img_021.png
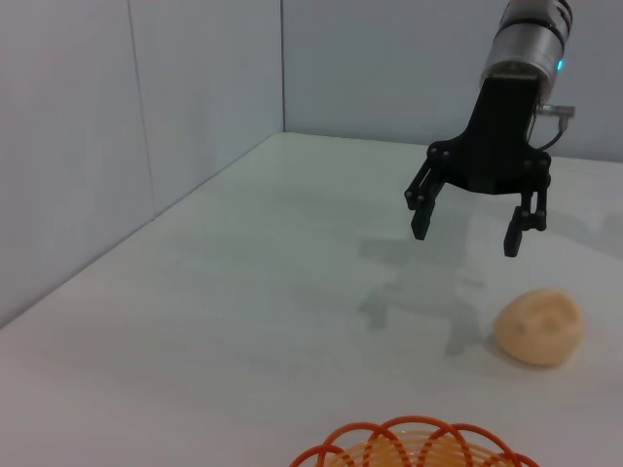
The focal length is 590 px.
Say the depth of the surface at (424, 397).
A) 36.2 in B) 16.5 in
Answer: B
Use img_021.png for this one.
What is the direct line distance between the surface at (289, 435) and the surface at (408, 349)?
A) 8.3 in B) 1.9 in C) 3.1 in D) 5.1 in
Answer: D
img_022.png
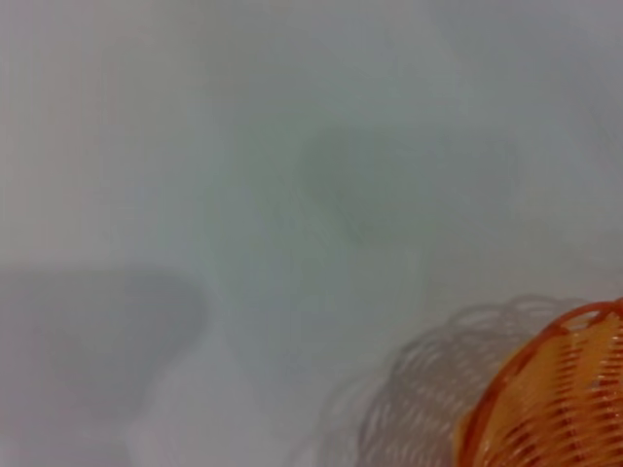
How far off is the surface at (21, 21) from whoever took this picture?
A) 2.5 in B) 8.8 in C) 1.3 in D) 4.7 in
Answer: B
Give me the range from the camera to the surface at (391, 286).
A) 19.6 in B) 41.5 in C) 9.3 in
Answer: C
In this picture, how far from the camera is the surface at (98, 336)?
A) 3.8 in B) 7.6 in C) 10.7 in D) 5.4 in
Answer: B
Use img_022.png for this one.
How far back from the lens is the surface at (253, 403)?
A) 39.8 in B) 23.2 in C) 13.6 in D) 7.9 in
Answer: D
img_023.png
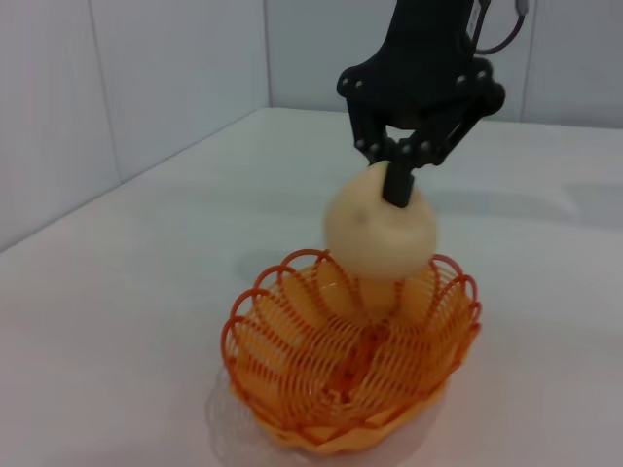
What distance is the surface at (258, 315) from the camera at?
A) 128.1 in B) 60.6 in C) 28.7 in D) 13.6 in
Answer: D
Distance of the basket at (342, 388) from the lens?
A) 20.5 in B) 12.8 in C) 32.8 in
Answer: B
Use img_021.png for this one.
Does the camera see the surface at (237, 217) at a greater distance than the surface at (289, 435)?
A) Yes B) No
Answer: A
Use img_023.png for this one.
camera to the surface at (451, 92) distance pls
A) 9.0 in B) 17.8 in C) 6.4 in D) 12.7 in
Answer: D
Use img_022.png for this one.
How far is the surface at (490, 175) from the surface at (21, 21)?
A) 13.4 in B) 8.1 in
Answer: B
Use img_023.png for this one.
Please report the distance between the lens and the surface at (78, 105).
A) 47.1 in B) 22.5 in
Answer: B
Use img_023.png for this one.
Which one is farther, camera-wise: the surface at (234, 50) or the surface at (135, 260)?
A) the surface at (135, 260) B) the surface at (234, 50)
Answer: B
